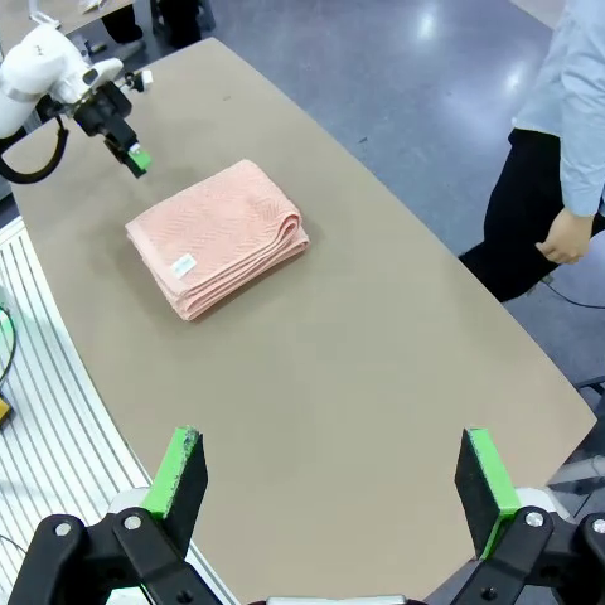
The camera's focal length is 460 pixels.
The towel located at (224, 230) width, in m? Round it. Something like 0.24 m.
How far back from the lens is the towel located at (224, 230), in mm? 695 mm, roughly.
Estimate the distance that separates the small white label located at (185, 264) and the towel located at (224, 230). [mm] It's about 82 mm.
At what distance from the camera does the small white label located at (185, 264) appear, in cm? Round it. Maybe 67 cm.
